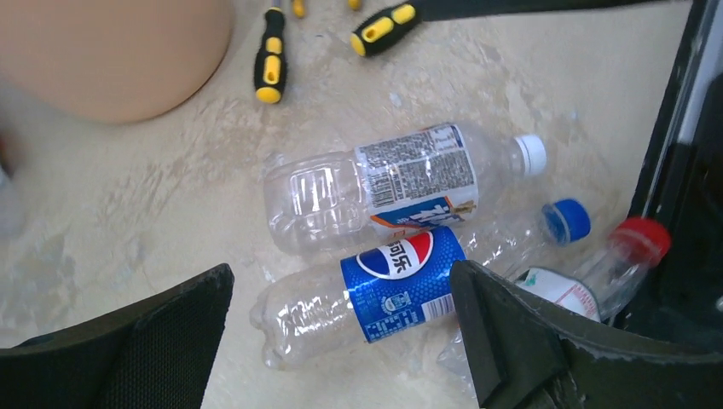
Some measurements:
Suppose a caption reads 'the red-capped bottle at pixel (635, 242) appears on the right side of the blue-labelled bottle at pixel (379, 294)'. Is the caption correct?
A) yes
B) no
A)
Always grabbing the leftmost remaining item in view, which of the red-capped bottle at pixel (635, 242) or the white-capped bottle at pixel (388, 183) gets picked second?
A) the red-capped bottle
B) the white-capped bottle
A)
